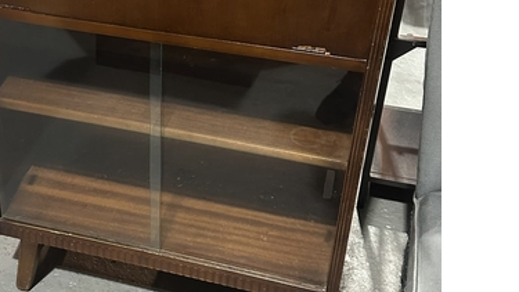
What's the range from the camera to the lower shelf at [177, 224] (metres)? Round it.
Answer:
2.27 m.
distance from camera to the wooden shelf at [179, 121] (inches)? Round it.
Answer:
85 in.
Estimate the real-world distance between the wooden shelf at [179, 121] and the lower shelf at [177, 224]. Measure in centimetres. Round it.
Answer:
27 cm.
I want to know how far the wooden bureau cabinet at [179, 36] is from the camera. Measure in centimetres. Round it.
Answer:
193 cm.
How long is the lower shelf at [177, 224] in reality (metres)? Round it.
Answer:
0.73 m.
